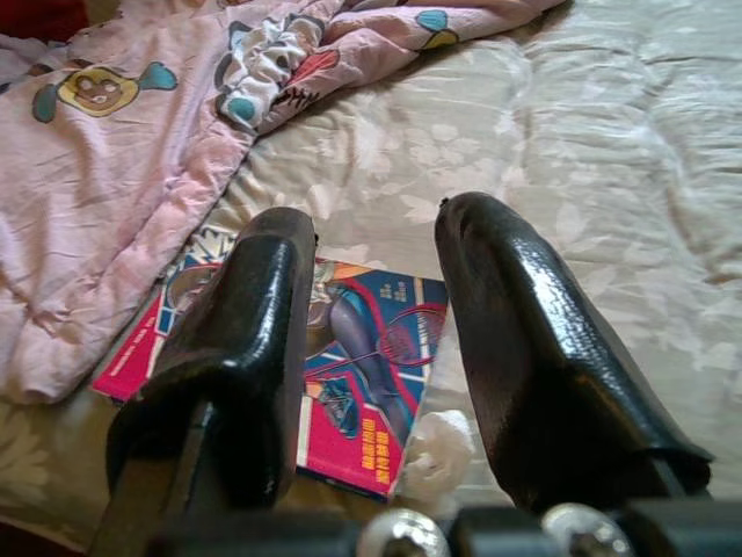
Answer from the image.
Please work out how wide the white tissue at (442, 443) is.
approximately 3.4 centimeters
